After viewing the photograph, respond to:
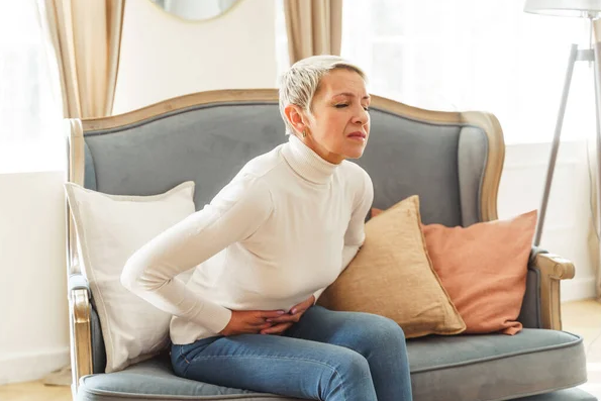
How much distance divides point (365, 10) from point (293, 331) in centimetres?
217

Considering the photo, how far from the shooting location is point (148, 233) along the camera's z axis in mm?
2276

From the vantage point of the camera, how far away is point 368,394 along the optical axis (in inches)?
71.3

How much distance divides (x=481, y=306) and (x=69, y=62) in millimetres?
1725

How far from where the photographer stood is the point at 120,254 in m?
2.21

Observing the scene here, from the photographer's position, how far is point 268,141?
2590 millimetres

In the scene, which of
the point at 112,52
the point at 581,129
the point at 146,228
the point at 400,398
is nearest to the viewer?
the point at 400,398

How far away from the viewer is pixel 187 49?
340 centimetres

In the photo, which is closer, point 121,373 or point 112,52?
point 121,373

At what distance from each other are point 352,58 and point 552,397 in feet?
6.89

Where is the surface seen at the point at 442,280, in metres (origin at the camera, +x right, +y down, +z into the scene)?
(0.42, 0.24, 2.49)

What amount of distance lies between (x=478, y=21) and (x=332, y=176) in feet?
7.64

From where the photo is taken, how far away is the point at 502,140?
2.74m

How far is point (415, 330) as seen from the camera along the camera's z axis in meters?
2.32

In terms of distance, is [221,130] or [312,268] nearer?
[312,268]

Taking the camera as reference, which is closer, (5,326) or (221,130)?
(221,130)

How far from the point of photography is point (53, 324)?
10.7ft

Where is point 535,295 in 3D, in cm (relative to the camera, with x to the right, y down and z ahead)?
(69, 28, 246)

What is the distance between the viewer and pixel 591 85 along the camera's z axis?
4.29m

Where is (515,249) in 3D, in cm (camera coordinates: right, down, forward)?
(64, 15, 250)

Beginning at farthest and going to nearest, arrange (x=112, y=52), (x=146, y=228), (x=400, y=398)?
(x=112, y=52)
(x=146, y=228)
(x=400, y=398)

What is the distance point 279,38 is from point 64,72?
3.36 feet

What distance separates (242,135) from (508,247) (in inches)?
34.1
